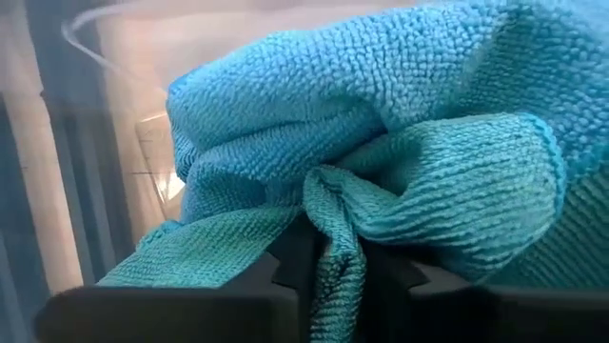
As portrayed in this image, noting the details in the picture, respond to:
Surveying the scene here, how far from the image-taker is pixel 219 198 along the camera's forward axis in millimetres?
98

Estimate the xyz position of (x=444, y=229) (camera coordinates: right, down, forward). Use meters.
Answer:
(0.030, 0.012, 0.067)

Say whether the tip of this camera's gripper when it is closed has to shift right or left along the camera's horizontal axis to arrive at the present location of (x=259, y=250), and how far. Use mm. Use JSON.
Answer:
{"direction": "left", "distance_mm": 23}

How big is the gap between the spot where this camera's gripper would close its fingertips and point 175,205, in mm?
110

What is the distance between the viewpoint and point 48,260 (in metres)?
0.18

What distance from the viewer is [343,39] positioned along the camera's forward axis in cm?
7.8

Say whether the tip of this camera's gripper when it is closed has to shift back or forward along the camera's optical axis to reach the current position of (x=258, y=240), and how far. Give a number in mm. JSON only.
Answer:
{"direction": "back", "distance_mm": 22}

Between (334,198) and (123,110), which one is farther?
(123,110)

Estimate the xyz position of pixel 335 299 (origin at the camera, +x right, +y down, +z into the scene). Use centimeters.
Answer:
(0.7, 3.0, 7.4)

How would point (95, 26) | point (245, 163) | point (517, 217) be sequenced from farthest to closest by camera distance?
point (95, 26)
point (245, 163)
point (517, 217)

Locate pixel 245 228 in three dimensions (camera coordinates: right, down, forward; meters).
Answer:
(-0.018, 0.016, 0.089)

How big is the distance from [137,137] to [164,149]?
1.6cm

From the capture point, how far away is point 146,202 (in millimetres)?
178

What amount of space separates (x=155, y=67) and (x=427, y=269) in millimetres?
167

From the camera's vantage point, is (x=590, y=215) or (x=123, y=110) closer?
(x=590, y=215)

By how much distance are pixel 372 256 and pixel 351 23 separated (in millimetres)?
60

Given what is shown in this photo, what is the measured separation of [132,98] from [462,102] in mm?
164

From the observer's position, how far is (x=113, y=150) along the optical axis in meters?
0.17

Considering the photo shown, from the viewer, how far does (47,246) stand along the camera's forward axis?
0.582 feet

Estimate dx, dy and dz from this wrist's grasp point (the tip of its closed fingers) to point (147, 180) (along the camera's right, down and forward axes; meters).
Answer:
(-0.101, -0.015, 0.066)

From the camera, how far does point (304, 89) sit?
7.7cm

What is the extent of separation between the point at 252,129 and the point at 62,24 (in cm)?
14.8

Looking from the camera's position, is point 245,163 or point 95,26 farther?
point 95,26

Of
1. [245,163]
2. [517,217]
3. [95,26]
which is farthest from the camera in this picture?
[95,26]

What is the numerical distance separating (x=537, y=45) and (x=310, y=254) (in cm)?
7.7

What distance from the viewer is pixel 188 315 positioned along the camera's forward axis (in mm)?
35

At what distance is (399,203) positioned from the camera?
2.83 inches
